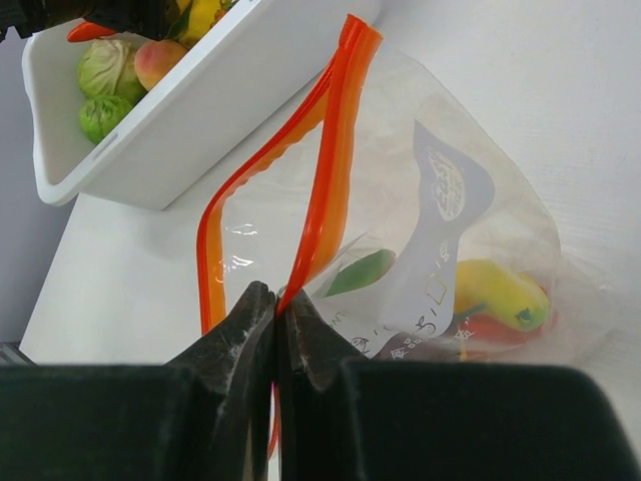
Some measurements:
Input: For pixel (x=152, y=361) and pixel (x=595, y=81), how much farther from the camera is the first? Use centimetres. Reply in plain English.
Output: Seen from the camera, pixel (x=152, y=361) lies further off than pixel (x=595, y=81) by about 14.0 cm.
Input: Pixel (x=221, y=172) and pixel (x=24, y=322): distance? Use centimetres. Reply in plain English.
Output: The Euclidean distance from pixel (x=221, y=172) to pixel (x=24, y=322) measures 46.1 cm.
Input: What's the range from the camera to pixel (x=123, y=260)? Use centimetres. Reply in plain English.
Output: Seen from the camera, pixel (x=123, y=260) lies at a depth of 56.6 cm.
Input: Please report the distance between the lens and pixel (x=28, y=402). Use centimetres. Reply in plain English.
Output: Pixel (x=28, y=402) appears at a camera distance of 3.0 cm.
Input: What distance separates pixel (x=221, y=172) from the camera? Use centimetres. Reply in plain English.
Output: Along the camera's viewing axis, pixel (x=221, y=172) is 51.5 cm out.
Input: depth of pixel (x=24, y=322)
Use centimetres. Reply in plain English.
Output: Pixel (x=24, y=322) is at a depth of 67.5 cm.
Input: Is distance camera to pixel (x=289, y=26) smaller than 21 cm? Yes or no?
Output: no
